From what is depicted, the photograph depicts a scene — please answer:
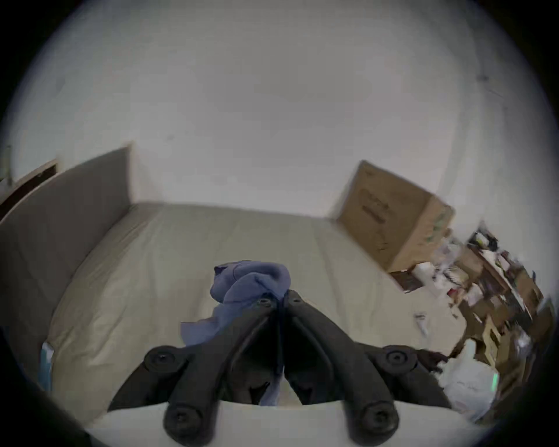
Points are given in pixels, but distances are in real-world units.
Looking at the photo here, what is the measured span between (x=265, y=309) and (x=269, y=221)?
2.938 feet

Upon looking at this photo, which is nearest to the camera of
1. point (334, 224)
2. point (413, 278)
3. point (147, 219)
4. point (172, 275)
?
point (172, 275)

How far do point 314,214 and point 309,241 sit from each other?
1.154 ft

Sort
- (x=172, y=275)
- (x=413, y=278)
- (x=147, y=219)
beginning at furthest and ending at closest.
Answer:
(x=413, y=278), (x=147, y=219), (x=172, y=275)

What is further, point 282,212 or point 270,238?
point 282,212

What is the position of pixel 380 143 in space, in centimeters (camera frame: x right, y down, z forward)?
(72.9, -59.1, 96.5)

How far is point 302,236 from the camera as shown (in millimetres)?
912

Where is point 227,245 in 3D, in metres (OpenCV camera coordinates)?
(-0.230, 0.092, 0.698)

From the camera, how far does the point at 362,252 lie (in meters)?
0.91

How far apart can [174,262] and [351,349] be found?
2.122 ft

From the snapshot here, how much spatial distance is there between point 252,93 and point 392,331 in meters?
1.26

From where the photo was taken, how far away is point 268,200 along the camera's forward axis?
1.04 meters

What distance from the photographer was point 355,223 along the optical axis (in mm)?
1068

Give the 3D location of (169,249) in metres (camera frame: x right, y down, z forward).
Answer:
(-0.454, 0.103, 0.580)

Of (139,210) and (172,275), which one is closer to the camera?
(172,275)

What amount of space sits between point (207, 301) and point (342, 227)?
100.4cm

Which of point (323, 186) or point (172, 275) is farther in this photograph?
point (323, 186)

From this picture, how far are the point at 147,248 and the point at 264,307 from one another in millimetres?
707

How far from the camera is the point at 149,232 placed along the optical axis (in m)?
0.63

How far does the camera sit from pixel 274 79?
66.4 centimetres

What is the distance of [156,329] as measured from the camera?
306 millimetres

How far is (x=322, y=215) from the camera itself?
120.5cm

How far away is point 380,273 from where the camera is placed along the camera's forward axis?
757 millimetres
